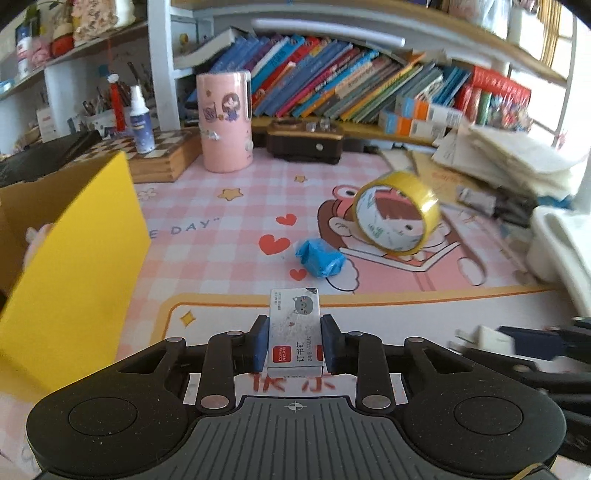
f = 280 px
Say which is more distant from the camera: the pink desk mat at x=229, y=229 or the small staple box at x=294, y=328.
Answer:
The pink desk mat.
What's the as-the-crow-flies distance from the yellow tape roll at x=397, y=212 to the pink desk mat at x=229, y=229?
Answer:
Around 221 mm.
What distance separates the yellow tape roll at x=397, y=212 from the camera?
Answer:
Around 355 mm.
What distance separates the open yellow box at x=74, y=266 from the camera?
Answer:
Around 144 mm.
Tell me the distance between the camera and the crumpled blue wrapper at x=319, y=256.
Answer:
Around 251 mm.
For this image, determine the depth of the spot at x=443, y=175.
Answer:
Around 438 mm.
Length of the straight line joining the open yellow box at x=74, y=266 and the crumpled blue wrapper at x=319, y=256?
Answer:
Around 204 mm.
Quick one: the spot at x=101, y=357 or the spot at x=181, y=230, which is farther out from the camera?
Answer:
The spot at x=181, y=230.
